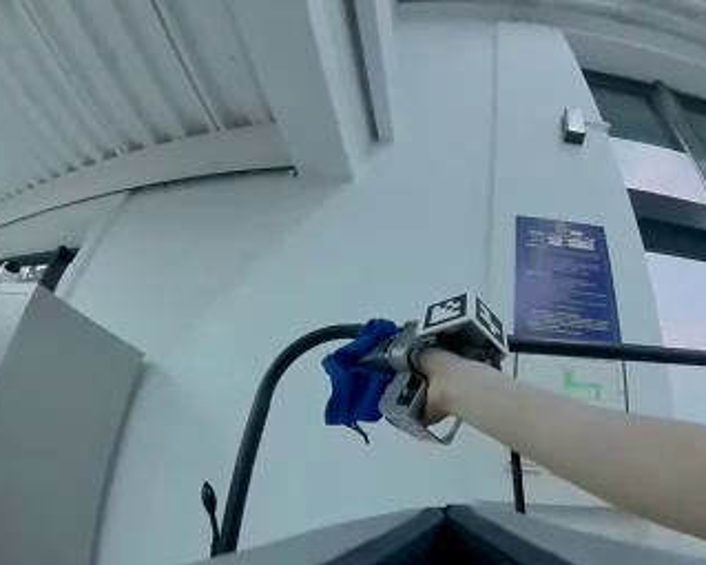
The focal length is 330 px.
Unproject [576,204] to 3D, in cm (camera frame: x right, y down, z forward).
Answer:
(74.0, -29.9, 98.3)

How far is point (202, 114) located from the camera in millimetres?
1553

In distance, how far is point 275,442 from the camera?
2.682 feet

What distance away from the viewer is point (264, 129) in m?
1.515

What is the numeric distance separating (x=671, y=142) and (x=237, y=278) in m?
2.952

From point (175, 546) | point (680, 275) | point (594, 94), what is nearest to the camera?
point (175, 546)

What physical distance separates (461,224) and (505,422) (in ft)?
2.897

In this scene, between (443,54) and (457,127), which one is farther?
(443,54)

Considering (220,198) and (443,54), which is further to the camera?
(443,54)

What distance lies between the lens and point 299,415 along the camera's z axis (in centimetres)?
84.1

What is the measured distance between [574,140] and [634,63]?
2.117 m

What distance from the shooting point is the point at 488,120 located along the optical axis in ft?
4.536

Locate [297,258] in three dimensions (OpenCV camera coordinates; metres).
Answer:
(-0.183, -0.081, 1.151)

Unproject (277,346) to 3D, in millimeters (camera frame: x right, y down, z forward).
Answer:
(-219, 179, 972)

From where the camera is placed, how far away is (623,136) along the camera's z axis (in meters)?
1.866

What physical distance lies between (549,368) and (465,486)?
355 millimetres

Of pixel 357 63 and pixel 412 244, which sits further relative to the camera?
pixel 357 63

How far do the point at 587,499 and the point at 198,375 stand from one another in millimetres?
1106

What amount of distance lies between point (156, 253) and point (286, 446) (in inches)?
40.32

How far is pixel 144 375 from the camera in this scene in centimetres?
105.8

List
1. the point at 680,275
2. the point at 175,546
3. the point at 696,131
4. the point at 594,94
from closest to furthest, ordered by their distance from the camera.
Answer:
the point at 175,546 → the point at 680,275 → the point at 696,131 → the point at 594,94

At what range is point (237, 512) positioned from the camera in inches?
14.76

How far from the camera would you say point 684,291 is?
3.405 feet
